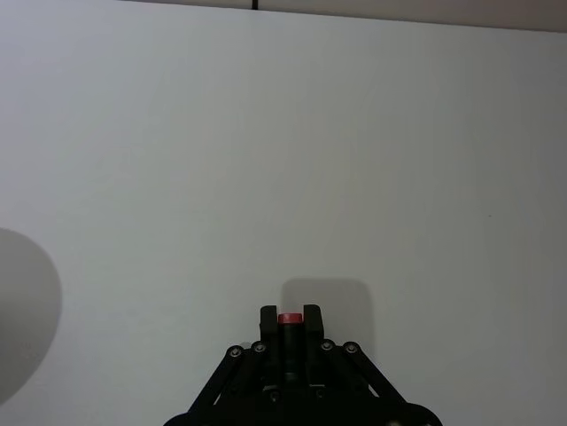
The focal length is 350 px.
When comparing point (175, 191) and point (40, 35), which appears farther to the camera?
point (40, 35)

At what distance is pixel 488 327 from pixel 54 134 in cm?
28.1

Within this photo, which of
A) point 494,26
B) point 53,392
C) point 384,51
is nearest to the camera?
point 53,392

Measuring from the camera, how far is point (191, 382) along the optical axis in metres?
0.167

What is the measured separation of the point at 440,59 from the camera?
0.278m

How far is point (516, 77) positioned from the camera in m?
0.282

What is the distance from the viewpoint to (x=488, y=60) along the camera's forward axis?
285mm

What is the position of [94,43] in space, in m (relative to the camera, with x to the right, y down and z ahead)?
(-0.129, -0.118, 0.240)

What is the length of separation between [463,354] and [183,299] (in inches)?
6.13

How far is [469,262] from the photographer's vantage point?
0.702 feet

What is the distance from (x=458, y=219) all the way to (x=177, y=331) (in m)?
0.182

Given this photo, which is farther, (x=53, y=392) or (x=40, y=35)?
(x=40, y=35)

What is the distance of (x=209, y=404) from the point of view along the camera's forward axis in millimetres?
115

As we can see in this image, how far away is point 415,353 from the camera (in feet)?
0.617

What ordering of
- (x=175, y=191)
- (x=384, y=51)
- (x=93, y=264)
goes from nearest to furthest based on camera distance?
(x=93, y=264) → (x=175, y=191) → (x=384, y=51)

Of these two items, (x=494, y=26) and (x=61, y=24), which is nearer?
(x=61, y=24)

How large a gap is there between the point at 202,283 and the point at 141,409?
2.50 inches

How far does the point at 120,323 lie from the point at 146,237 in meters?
0.046

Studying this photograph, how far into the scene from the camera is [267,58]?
10.02 inches

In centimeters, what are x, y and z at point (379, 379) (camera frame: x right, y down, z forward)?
(3.5, 5.9, 12.4)

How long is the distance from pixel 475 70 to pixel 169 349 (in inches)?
11.78

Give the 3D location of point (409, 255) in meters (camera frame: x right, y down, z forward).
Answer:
(0.078, 0.025, 0.210)

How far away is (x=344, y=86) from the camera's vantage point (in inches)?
10.00
